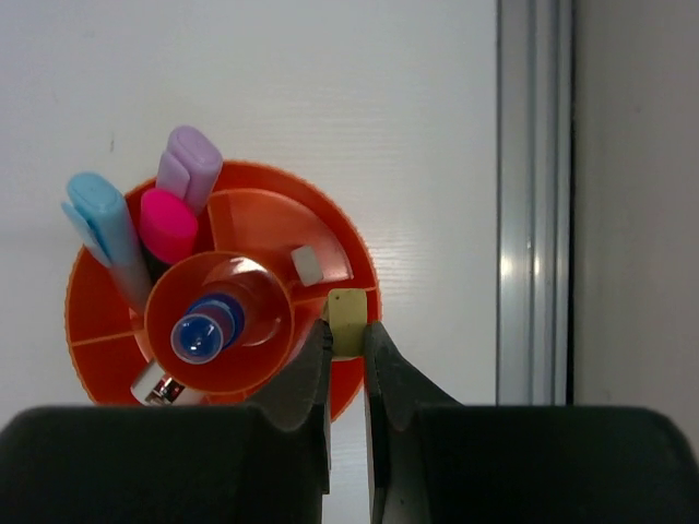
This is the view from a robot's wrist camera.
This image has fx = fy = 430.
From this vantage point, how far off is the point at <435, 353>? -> About 31.9cm.
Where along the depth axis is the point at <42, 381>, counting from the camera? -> 28.1cm or so.
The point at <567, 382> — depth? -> I'd say 37.3cm.
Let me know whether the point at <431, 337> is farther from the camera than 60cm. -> no
